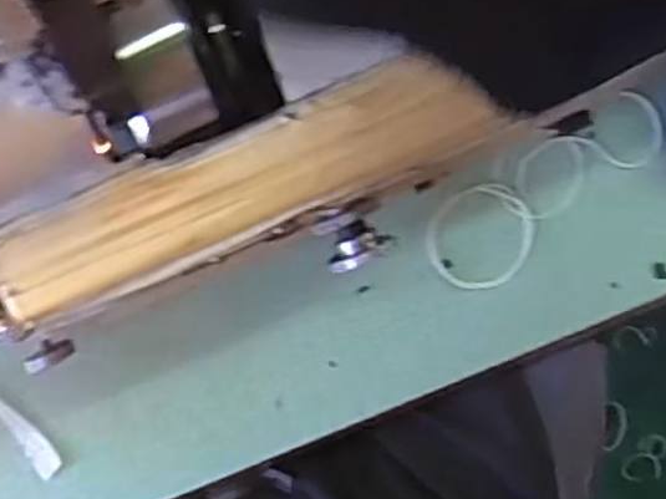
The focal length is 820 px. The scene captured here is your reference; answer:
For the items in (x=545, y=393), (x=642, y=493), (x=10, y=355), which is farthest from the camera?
(x=642, y=493)

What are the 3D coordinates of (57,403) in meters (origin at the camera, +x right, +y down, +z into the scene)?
(-0.146, 0.082, 0.424)

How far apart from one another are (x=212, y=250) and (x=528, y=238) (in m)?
0.230

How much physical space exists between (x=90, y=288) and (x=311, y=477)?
23.9cm

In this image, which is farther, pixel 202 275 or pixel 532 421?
pixel 532 421

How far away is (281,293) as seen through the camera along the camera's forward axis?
17.48 inches

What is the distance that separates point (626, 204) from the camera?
49.4 centimetres

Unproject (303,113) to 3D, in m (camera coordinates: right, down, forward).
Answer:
(-0.011, -0.048, 0.298)

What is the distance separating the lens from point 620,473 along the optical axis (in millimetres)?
1533

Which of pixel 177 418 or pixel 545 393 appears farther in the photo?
pixel 545 393

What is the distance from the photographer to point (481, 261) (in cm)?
46.7

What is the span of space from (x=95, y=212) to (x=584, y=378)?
0.365 m

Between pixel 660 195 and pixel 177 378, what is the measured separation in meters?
0.298

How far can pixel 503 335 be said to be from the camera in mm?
476

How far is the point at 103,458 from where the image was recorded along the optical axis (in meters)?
0.432

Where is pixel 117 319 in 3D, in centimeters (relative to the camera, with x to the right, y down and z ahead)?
(-11.2, 3.7, 42.2)

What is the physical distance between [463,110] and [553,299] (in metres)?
0.200

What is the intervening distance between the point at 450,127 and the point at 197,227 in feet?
0.337

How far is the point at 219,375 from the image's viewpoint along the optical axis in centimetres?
44.1

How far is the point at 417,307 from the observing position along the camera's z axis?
46.5 centimetres

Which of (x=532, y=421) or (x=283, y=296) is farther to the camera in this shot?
(x=532, y=421)

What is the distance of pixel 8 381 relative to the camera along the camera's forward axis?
1.372 feet

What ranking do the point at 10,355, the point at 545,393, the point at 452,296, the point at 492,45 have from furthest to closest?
the point at 545,393 > the point at 452,296 > the point at 10,355 > the point at 492,45
